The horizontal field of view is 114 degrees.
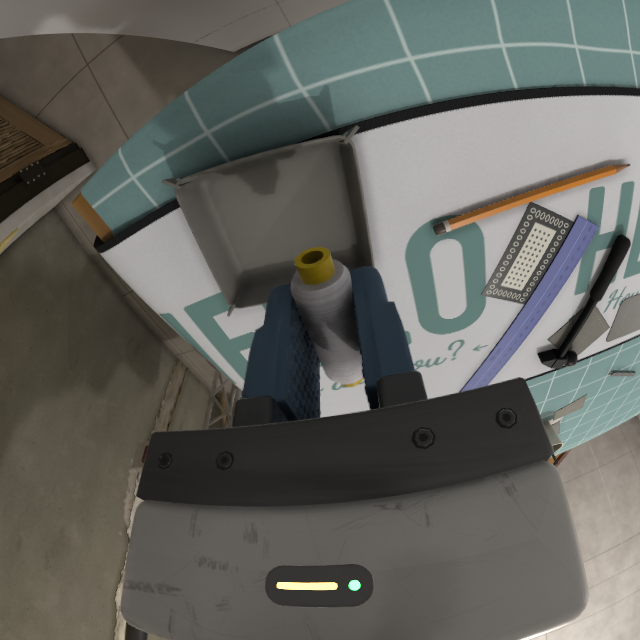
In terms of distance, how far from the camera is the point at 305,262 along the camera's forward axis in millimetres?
110

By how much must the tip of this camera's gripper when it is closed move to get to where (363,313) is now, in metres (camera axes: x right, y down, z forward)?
(0.008, 0.001, -0.033)

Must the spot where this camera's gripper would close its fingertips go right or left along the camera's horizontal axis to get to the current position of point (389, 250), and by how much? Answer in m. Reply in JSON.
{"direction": "right", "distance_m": 0.041}

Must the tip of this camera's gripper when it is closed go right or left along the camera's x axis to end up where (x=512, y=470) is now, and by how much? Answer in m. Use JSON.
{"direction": "right", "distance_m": 0.031}

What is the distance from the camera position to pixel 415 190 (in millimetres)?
178

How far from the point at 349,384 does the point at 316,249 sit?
2.62 inches

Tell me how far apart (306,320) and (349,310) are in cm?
1.6

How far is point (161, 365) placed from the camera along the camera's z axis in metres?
1.322

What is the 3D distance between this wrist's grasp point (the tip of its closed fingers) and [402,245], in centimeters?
10.0

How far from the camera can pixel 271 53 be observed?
12.4 centimetres

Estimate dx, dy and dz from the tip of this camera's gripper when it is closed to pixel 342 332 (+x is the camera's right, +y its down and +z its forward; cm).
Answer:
(0.3, 0.8, -1.5)

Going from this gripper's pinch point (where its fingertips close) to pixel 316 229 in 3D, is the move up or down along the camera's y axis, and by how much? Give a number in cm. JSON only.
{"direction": "up", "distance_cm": 5.3}

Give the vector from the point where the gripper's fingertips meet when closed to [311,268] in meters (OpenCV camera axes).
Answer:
(-0.008, -0.013, -0.030)

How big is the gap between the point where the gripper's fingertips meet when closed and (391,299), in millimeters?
117

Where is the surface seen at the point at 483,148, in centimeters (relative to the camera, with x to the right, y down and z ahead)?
(9.8, -10.2, 15.6)

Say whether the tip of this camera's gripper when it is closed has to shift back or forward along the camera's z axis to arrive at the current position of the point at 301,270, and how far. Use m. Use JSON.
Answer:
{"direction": "back", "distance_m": 0.028}

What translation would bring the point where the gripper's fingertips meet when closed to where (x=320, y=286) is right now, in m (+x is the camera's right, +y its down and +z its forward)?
(-0.005, -0.008, -0.027)

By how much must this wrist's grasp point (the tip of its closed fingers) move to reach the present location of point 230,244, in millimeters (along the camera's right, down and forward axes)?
(-63, -46, 68)

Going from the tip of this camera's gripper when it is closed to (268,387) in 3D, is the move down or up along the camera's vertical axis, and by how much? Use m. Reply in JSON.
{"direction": "down", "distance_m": 0.022}

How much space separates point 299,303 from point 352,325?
0.071ft
